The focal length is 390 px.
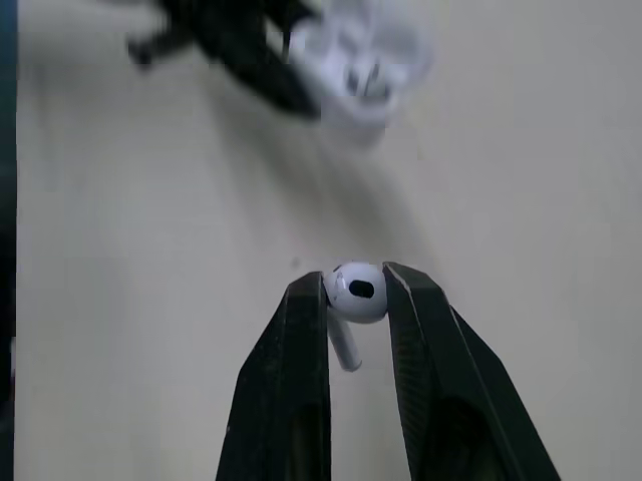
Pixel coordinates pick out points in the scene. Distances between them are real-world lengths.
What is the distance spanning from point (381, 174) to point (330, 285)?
187 mm

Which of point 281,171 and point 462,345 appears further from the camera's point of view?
point 281,171

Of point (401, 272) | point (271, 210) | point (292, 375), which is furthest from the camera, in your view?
point (271, 210)

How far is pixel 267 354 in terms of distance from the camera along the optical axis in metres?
0.069

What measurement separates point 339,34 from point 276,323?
0.164 meters

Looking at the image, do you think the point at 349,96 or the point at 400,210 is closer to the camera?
the point at 349,96

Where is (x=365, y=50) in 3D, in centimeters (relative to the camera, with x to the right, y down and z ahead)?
(2.0, -9.2, 18.7)

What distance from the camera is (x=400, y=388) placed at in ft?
0.255

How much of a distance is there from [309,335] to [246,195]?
20.0cm

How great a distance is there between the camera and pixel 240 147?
269mm

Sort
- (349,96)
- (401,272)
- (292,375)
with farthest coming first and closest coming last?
(349,96) → (401,272) → (292,375)

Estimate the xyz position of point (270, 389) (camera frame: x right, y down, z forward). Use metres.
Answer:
(-0.008, 0.023, 0.062)

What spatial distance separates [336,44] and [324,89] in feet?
0.078

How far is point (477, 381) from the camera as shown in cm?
6.2

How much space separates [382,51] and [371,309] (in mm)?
143

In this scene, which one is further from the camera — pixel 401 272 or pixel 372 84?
pixel 372 84

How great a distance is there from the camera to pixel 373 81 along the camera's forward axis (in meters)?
0.183

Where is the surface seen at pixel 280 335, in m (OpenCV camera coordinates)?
(-0.008, 0.017, 0.072)

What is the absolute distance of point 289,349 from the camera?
0.068 meters

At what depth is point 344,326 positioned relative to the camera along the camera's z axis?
0.341ft

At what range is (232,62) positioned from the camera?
0.203m

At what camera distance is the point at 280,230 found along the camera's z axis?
25.3 cm
